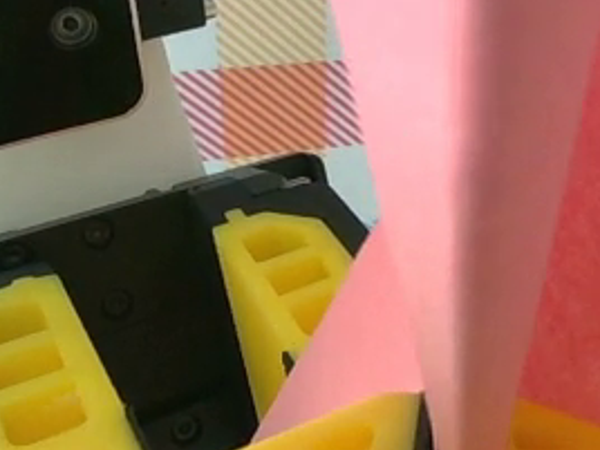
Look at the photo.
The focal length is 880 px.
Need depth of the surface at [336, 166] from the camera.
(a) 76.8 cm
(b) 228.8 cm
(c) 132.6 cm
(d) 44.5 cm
(a) 76.8 cm
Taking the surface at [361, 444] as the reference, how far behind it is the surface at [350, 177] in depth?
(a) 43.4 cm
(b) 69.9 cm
(b) 69.9 cm
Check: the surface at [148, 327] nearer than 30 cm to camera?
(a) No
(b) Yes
(b) Yes
